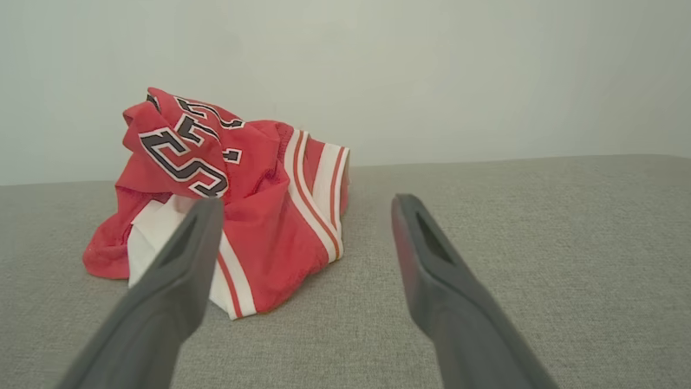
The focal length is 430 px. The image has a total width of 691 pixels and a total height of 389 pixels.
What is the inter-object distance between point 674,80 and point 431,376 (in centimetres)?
58.5

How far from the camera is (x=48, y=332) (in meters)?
0.270

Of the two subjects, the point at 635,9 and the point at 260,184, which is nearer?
the point at 260,184

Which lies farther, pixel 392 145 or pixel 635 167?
pixel 392 145

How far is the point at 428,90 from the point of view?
2.010 feet

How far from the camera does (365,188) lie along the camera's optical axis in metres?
0.429

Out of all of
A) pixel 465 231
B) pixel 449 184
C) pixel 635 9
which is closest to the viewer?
pixel 465 231

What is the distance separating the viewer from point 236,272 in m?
0.270

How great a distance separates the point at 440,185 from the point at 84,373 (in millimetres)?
387

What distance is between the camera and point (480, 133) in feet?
2.074

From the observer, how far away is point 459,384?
7.1cm

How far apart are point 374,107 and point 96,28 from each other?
0.429 metres

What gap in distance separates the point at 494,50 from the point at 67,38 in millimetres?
626

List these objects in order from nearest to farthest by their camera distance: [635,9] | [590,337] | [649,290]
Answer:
[590,337], [649,290], [635,9]

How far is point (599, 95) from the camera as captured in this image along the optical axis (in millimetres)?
596

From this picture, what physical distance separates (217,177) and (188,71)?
1.310ft

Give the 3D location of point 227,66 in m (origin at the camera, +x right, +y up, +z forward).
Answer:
(-0.173, 0.189, 0.617)

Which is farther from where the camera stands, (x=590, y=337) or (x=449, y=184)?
(x=449, y=184)

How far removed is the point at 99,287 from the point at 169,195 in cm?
8.6

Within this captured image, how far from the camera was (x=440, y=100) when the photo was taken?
2.022 feet

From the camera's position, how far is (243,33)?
1.960 ft

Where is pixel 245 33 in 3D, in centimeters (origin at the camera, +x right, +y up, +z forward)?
(-14.1, 23.0, 59.7)

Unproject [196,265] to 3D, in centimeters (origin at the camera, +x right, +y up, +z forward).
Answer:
(-3.2, -1.5, 8.9)
